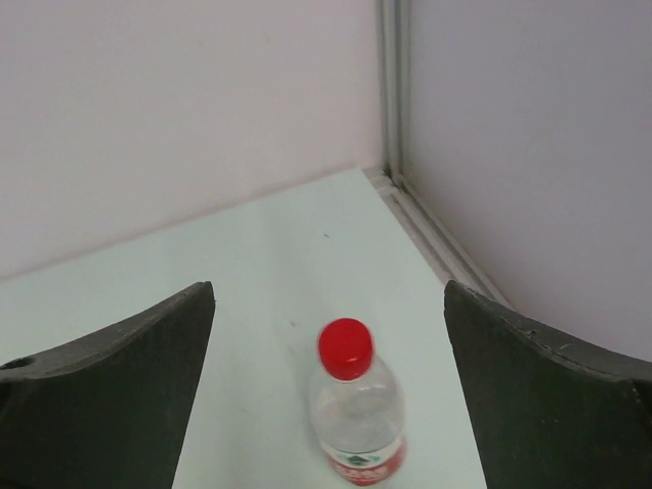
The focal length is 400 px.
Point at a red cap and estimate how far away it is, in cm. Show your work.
Location: (344, 343)
Opposite edges: (345, 319), (345, 380)
Apparent size = 380 - 319 = 61 px
Actual size ≈ 3.3 cm
Depth = focal length · actual size / apparent size = 400 · 3.3 / 61 = 21.6 cm
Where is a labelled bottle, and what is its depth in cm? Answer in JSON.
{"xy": [357, 396], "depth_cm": 22.6}
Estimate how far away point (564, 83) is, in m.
0.290
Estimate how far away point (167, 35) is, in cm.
43.2
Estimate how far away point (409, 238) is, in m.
0.502
